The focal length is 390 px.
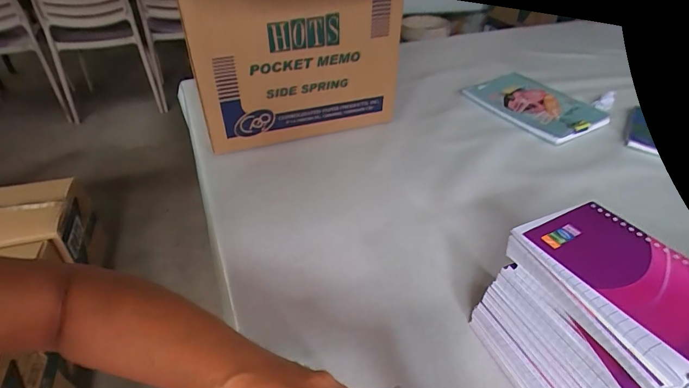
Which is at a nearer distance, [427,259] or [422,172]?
[427,259]

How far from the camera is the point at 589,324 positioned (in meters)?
0.256

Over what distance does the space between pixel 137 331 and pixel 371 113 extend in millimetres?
533

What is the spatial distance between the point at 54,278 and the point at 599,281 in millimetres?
372

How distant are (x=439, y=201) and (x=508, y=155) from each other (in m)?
0.190

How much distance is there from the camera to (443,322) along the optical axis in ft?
1.270

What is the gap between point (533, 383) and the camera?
1.008 feet

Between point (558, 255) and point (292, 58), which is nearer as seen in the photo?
point (558, 255)

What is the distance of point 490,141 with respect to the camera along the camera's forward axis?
0.677 metres

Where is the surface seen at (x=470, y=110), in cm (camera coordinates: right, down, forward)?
(24.7, -16.4, 76.5)

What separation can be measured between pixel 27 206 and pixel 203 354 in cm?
137.0

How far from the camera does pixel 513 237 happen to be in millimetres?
316

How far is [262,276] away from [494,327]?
24.0 cm

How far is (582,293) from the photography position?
25.8 cm

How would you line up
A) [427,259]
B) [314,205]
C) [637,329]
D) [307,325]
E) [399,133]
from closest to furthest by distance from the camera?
1. [637,329]
2. [307,325]
3. [427,259]
4. [314,205]
5. [399,133]

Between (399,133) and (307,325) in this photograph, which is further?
(399,133)

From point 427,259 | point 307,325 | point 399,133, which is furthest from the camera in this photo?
point 399,133

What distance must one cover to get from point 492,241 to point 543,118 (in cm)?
36.5

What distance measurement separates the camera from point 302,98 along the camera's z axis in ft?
2.018

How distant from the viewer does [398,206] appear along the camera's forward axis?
525 millimetres

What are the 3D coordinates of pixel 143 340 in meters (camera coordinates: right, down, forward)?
(-0.125, 0.092, 0.243)

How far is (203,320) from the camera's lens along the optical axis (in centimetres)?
26.0

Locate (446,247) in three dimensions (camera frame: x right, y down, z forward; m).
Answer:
(0.124, 0.065, 0.472)
